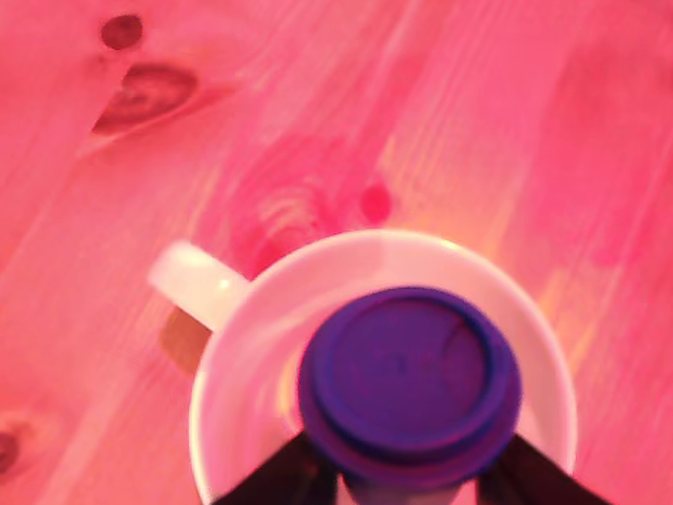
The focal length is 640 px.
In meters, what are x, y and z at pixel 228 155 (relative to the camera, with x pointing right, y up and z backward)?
(-0.038, 0.034, -0.231)

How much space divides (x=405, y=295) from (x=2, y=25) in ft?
0.69

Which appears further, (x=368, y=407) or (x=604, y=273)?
(x=604, y=273)

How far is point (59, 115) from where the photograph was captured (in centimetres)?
23.3

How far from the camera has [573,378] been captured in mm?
215

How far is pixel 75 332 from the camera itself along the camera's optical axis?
216 millimetres

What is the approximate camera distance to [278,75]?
23.8 cm

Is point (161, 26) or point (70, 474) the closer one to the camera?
point (70, 474)

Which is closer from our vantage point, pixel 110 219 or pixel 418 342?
pixel 418 342

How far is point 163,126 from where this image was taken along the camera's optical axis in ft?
0.76

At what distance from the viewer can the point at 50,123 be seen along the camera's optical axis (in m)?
0.23

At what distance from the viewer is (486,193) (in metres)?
0.23

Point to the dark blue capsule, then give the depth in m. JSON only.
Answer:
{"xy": [408, 385], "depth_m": 0.088}

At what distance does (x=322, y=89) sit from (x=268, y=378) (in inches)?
4.95

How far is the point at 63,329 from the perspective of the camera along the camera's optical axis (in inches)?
8.49

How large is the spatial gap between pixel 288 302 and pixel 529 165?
0.412 feet

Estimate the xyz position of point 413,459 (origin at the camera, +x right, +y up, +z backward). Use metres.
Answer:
(0.010, -0.027, -0.082)

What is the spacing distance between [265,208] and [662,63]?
159 mm
